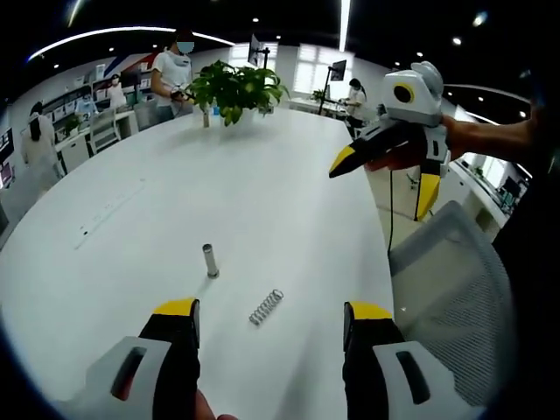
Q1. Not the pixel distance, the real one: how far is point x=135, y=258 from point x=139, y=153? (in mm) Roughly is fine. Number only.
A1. 529

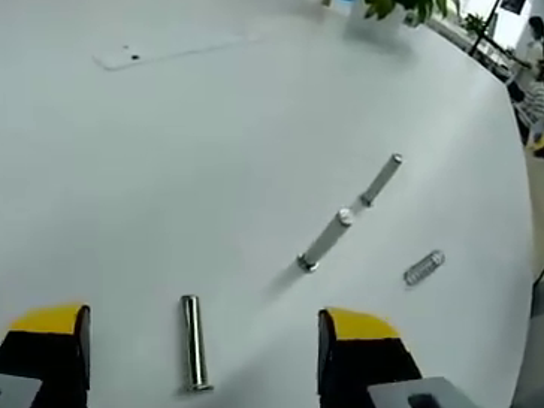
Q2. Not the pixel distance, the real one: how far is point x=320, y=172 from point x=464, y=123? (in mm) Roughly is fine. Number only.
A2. 457

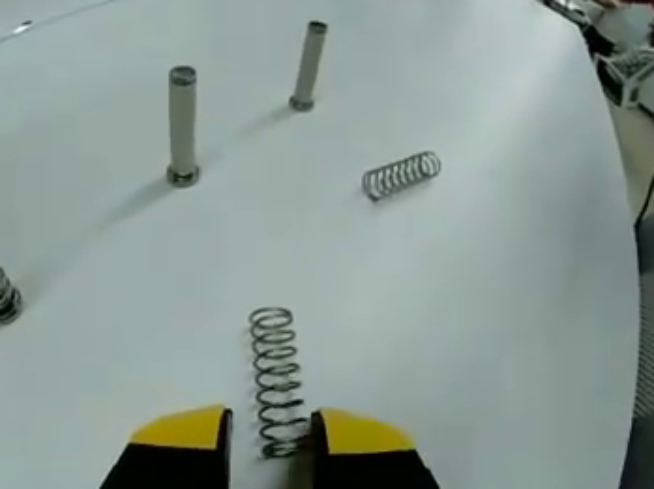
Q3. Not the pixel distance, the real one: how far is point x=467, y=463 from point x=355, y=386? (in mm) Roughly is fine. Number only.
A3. 54

